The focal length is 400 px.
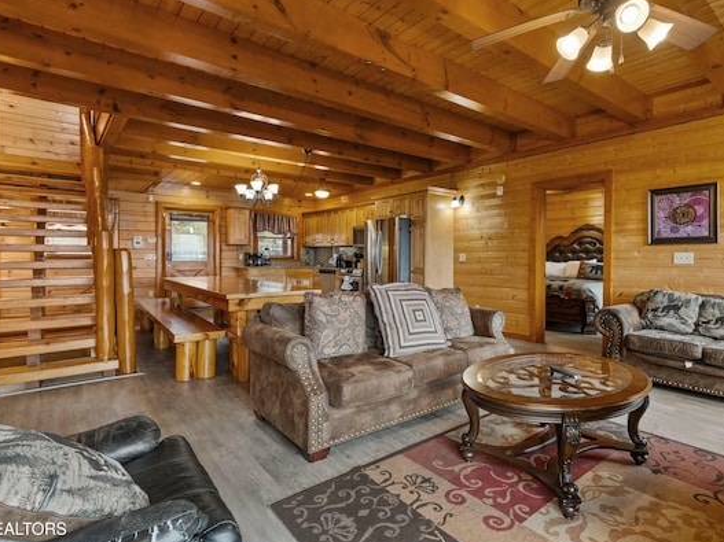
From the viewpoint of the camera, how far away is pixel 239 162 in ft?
21.5

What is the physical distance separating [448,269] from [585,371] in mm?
4096

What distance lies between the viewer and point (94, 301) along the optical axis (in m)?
4.44

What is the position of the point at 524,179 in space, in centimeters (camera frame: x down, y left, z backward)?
(-128, -226, -548)

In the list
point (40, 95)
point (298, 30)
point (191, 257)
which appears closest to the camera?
point (298, 30)

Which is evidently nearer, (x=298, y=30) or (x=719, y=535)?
(x=719, y=535)

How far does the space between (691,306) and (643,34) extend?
2865 millimetres

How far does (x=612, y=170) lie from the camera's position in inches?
181

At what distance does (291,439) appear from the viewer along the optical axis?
2560 millimetres

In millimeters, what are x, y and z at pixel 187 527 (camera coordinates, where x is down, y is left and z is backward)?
(588, 397, -962)

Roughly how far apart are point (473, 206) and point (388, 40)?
11.9ft

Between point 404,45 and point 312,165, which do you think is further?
point 312,165

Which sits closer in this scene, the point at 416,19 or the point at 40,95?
the point at 416,19

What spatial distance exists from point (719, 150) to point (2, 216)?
7631 millimetres

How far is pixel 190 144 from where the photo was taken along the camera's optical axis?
17.2 feet

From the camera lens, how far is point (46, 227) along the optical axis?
569 centimetres

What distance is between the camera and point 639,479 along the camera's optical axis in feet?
7.01

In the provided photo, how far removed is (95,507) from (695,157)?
5.29m

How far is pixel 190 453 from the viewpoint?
1.60m

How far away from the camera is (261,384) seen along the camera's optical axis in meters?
2.92

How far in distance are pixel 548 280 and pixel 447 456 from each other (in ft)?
17.3

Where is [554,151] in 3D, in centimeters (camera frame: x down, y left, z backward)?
(-156, -252, -513)

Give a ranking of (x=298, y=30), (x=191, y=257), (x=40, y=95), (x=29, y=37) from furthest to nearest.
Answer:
(x=191, y=257) → (x=40, y=95) → (x=29, y=37) → (x=298, y=30)
